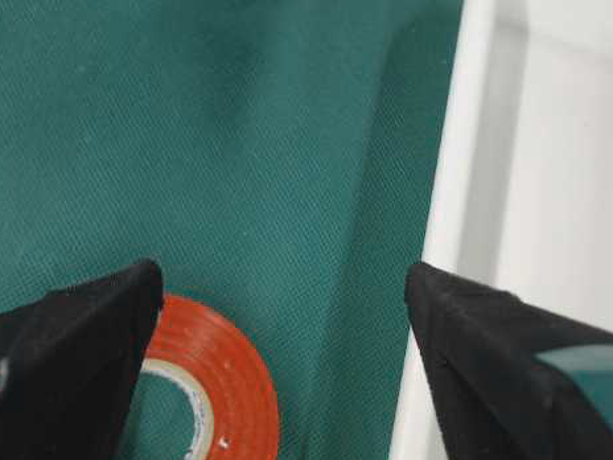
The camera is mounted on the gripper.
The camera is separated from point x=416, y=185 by 29.2 centimetres.
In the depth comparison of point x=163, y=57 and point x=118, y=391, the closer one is point x=118, y=391.
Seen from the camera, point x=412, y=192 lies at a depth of 29.1 centimetres.
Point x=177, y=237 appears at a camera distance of 26.7 centimetres.
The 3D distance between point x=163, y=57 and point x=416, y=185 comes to 9.4 centimetres.
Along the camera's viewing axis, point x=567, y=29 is 31.9 centimetres out.
